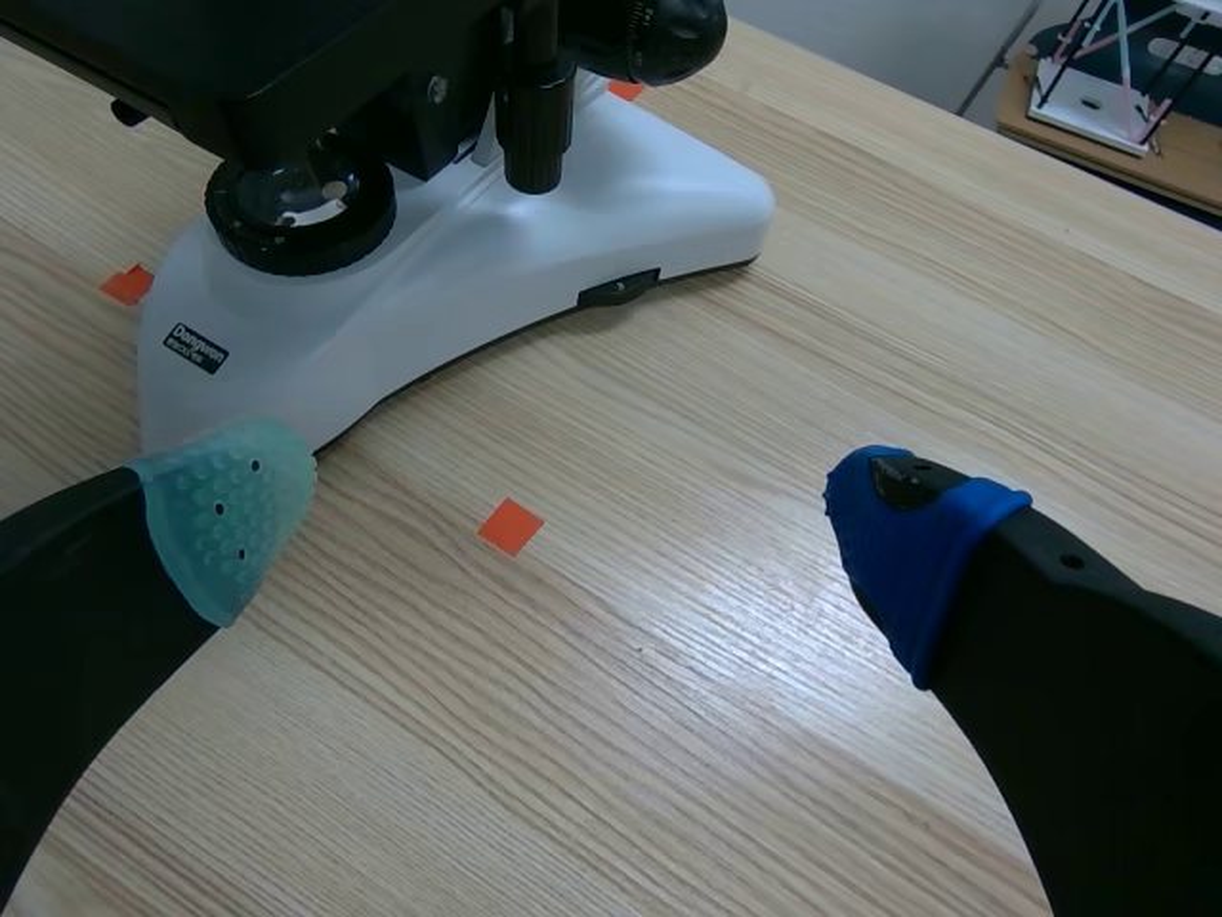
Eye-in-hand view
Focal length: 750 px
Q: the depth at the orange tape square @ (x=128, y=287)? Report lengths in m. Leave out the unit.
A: 0.340
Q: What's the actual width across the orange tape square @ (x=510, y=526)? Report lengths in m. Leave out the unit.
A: 0.019
